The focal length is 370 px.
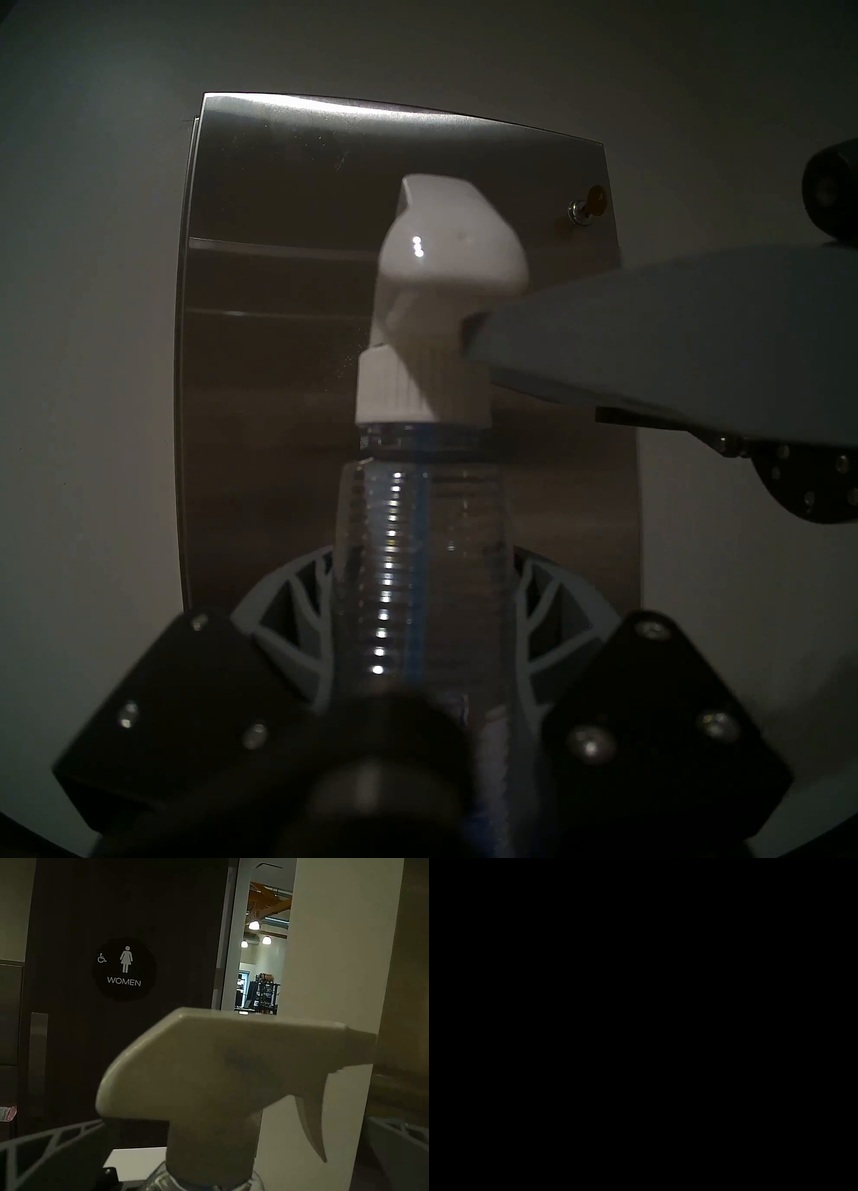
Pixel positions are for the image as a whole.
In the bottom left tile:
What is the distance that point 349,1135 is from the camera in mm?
366

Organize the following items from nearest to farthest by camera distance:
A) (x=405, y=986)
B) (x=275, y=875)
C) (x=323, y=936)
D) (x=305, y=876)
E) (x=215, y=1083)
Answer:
(x=215, y=1083) < (x=405, y=986) < (x=323, y=936) < (x=305, y=876) < (x=275, y=875)

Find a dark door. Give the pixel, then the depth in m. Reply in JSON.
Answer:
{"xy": [124, 890], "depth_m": 1.686}

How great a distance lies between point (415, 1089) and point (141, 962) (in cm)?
164.6

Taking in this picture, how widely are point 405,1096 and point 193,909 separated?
1708mm

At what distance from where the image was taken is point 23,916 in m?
1.727

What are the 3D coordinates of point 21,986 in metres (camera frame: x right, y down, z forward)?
(-0.945, -0.183, 1.752)

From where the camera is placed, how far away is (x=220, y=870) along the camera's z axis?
1824 mm

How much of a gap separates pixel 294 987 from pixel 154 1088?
0.414 metres

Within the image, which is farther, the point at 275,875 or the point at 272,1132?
the point at 275,875

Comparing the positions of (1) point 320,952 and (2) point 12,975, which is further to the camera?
(2) point 12,975

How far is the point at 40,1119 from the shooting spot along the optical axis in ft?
5.682

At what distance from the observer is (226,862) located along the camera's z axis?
182.8cm

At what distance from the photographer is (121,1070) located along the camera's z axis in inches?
5.15

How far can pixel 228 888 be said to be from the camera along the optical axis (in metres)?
1.869

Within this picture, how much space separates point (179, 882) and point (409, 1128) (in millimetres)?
1838

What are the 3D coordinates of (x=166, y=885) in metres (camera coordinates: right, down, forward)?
(-0.239, -0.671, 1.743)

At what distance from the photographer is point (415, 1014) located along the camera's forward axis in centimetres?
23.3
